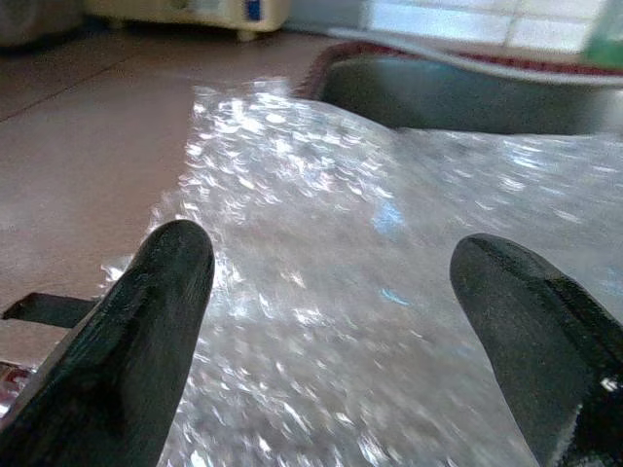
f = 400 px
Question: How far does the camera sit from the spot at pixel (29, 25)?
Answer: I'd say 14.1 inches.

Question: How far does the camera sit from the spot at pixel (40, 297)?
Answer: I'd say 6.3 inches.

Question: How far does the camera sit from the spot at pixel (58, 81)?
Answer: I'd say 13.1 inches.

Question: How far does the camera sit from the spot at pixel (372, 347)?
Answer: I'd say 5.0 inches.

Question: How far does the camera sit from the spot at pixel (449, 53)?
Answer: I'd say 18.7 inches.

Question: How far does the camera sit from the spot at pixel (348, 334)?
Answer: I'd say 5.1 inches.

